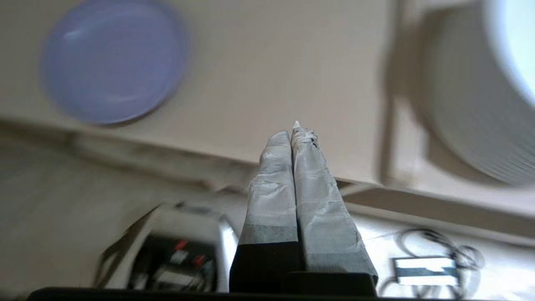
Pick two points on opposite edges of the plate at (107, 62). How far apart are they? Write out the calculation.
Actual size ≈ 19.1 cm
Edge pixels: (40, 62), (187, 62)
Apparent size = 187 − 40 = 147 px
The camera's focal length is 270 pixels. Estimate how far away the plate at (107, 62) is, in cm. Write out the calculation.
Distance = focal length × actual size ÷ apparent size = 270 × 19.1 ÷ 147 = 35.1 cm
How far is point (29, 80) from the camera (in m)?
0.34
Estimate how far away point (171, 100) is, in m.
0.34
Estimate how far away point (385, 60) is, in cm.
33.4
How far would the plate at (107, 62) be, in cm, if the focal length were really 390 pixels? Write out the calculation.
Distance = focal length × actual size ÷ apparent size = 390 × 19.1 ÷ 147 = 50.7 cm
